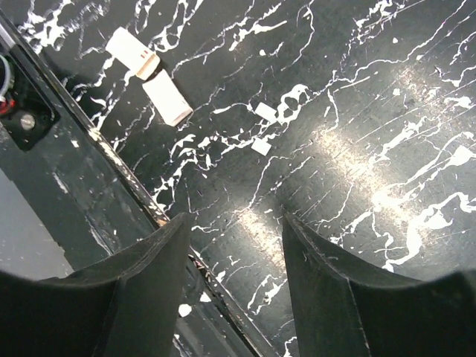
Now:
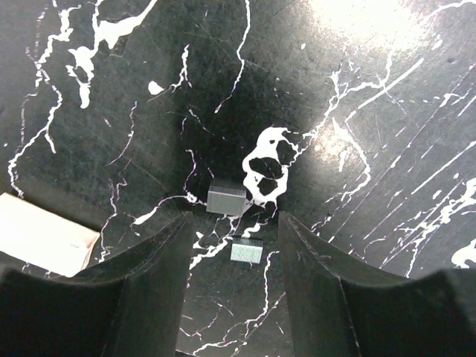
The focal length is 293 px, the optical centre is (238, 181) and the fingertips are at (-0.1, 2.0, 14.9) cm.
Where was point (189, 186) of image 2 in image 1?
[252, 100]
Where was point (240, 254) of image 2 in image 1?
[258, 145]
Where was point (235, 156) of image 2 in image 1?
[280, 92]
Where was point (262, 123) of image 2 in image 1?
[298, 81]
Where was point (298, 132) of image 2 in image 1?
[311, 90]
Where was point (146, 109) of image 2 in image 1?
[254, 59]
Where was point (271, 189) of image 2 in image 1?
[288, 115]
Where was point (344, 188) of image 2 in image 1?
[323, 127]
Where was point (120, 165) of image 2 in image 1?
[227, 79]
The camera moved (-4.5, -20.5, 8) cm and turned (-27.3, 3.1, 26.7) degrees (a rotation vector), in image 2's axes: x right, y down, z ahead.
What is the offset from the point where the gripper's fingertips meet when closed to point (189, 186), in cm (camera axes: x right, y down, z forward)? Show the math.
Same point in image 1: (252, 100)
Lens distortion: small
Without the rotation = (252, 100) rotated by (27.3, -3.1, -26.7) degrees = (149, -76)
Shift in y = -76 − 186 = -262 px
Pixels from centre = -76 − 181 = -257 px
Depth = (focal length × move down − pixels from centre × move ahead) ÷ shift = (293 × (-20.5) − (-257) × 8) ÷ (-262) = (-6006.5 − (-2056)) ÷ (-262) = -3950.5 ÷ (-262) = 15.1 cm
Right of the camera = (x − centre x) × depth ÷ focal length = (189 − 238) × 15.1 ÷ 293 = -2.5 cm
Down from the camera = (y − centre y) × depth ÷ focal length = (186 − 181) × 15.1 ÷ 293 = 0.3 cm
From the fingertips = (right, down, depth) − fingertips = (-2.5, 0.3, 15.1) − (-0.1, 2.0, 14.9) = (-2.4, -1.7, 0.2) cm
Is that point where the fingertips would close? maybe
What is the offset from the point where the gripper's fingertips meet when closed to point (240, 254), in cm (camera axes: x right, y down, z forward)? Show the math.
Same point in image 1: (258, 145)
Lens distortion: small
Without the rotation = (258, 145) rotated by (27.3, -3.1, -26.7) degrees = (186, -16)
Shift in y = -16 − 254 = -270 px
Pixels from centre = -16 − 181 = -197 px
Depth = (focal length × move down − pixels from centre × move ahead) ÷ shift = (293 × (-20.5) − (-197) × 8) ÷ (-270) = (-6006.5 − (-1576)) ÷ (-270) = -4430.5 ÷ (-270) = 16.4 cm
Right of the camera = (x − centre x) × depth ÷ focal length = (240 − 238) × 16.4 ÷ 293 = 0.1 cm
Down from the camera = (y − centre y) × depth ÷ focal length = (254 − 181) × 16.4 ÷ 293 = 4.1 cm
From the fingertips = (right, down, depth) − fingertips = (0.1, 4.1, 16.4) − (-0.1, 2.0, 14.9) = (0.2, 2.1, 1.5) cm
Is that point where the fingertips would close? no
